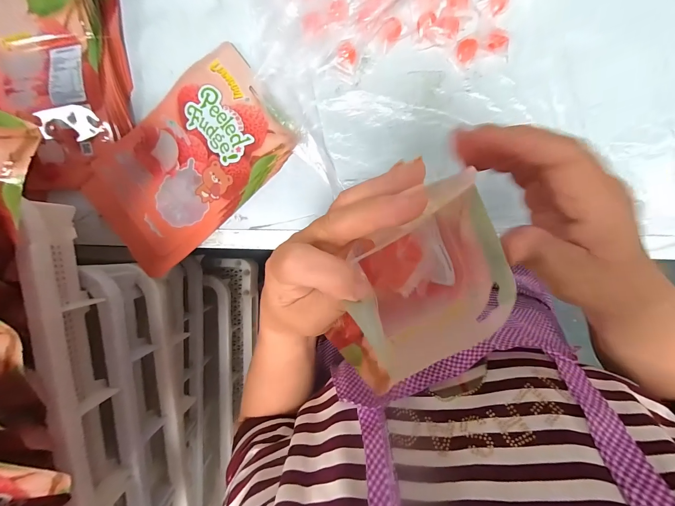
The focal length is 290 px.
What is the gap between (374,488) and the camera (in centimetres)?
17.0

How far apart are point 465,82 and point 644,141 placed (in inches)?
7.47

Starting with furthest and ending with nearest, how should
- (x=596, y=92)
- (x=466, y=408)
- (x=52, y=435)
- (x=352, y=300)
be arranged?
(x=596, y=92)
(x=52, y=435)
(x=466, y=408)
(x=352, y=300)

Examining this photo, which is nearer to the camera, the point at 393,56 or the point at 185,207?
the point at 393,56

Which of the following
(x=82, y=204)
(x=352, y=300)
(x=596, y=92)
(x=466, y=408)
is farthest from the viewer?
(x=82, y=204)

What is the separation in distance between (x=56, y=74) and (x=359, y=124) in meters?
0.387

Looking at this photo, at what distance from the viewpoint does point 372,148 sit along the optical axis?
1.124 ft

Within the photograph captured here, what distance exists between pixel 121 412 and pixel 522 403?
0.394 metres

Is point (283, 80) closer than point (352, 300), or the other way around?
point (352, 300)

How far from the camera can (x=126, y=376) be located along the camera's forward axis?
1.058 ft

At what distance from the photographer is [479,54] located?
31.5 cm

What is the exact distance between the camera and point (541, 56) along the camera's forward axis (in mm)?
311

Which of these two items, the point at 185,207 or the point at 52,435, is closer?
the point at 52,435

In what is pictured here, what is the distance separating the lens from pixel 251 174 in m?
0.351

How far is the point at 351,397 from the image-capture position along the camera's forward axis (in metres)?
0.218

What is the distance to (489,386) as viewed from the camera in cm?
21.1

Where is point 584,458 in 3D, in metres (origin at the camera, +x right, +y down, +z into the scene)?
(0.146, 0.121, 0.169)

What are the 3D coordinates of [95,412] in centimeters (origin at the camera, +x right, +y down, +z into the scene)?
(-26.3, 17.4, 31.1)

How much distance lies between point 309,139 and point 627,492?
1.171 feet

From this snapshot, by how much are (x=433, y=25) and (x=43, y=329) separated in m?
0.485

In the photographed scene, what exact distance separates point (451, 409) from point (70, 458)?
1.102 ft

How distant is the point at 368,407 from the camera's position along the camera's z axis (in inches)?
8.25

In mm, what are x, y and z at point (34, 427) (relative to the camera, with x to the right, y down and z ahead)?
(-252, 145, 238)
